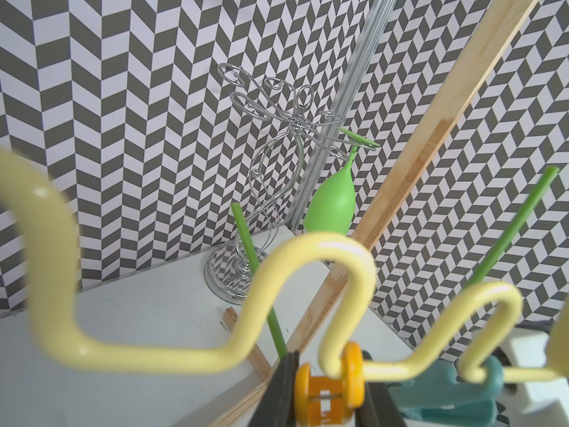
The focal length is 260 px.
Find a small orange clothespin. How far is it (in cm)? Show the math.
Position in the image: (342, 392)
Opposite edges: (294, 387), (364, 381)
Size in the image = sqrt((364 - 294)^2 + (387 - 381)^2) = 70 px
Physical size ≈ 2.1 cm
Distance from the camera = focal length * physical size / size in the image = 260 * 2.1 / 70 = 7.8 cm
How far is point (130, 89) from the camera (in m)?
0.301
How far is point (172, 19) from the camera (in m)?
0.291
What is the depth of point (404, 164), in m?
0.233
